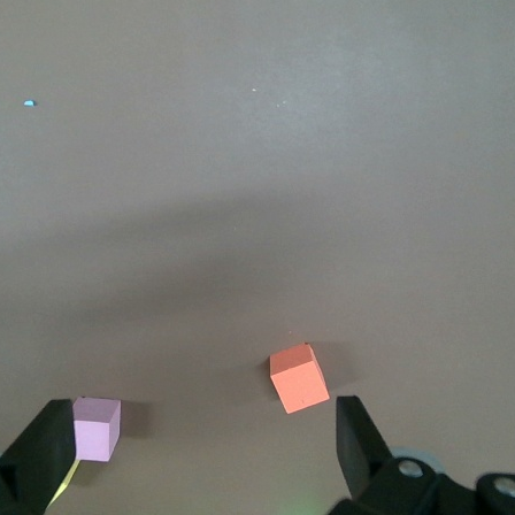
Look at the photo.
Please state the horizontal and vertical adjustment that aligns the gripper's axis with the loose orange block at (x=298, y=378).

Right: 9.5 centimeters, down: 16.6 centimeters.

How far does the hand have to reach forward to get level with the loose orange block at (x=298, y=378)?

Approx. 39.5 centimeters.

